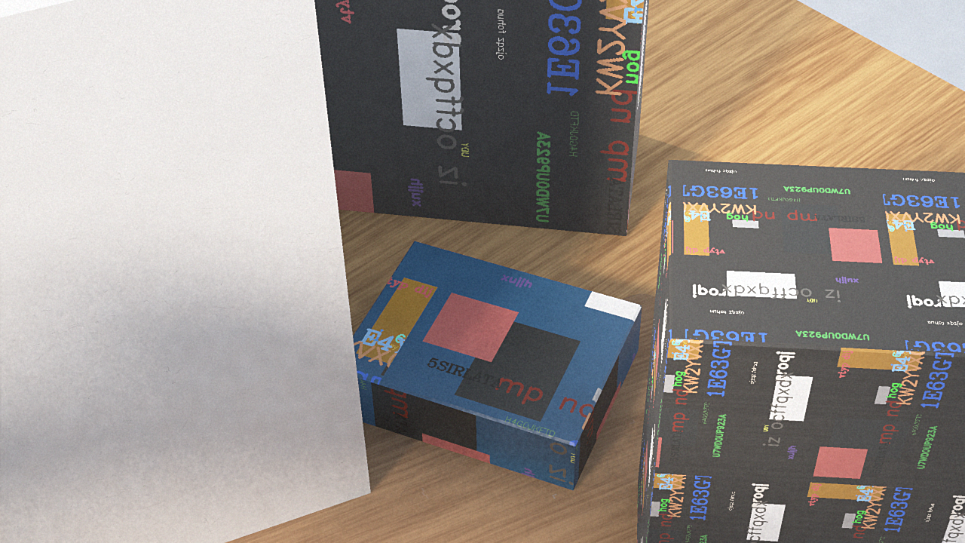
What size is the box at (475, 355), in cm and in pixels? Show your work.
True size: about 9.4 cm
Edge pixels: (364, 319), (614, 400)
Size in the image = sqrt((614 - 364)^2 + (400 - 319)^2) = 263 px
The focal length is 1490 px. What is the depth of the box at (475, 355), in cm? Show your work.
Depth = focal length * true size / size in the image = 1490 * 9.4 / 263 = 53.3 cm
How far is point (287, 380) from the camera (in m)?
0.461
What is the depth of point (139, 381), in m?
0.436
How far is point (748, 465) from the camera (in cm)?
39.7
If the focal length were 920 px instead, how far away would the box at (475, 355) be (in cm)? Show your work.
Depth = focal length * true size / size in the image = 920 * 9.4 / 263 = 32.9 cm
